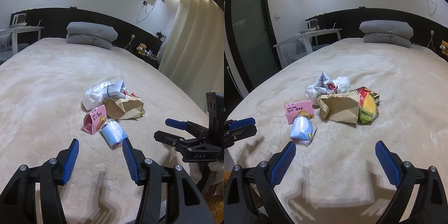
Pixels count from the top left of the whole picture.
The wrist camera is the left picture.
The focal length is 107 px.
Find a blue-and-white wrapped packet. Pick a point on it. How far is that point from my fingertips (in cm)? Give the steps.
Where the fingertips would meet: at (101, 142), depth ≈ 13.1 cm
Blue-and-white wrapped packet: at (113, 133), depth ≈ 19.4 cm
Forward = object depth - fingertip depth = 19.4 - 13.1 = 6.3 cm
Right of the fingertips ≈ 2.2 cm
Down from the fingertips ≈ 0.0 cm
Distance = sqrt(forward^2 + right^2 + down^2) = sqrt(6.3^2 + 2.2^2 + 0.0^2) = 6.7 cm
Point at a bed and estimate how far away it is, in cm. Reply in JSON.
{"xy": [32, 96], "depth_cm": 22.7}
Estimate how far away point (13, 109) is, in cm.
18.0
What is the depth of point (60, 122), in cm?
19.8
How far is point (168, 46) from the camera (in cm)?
146.0
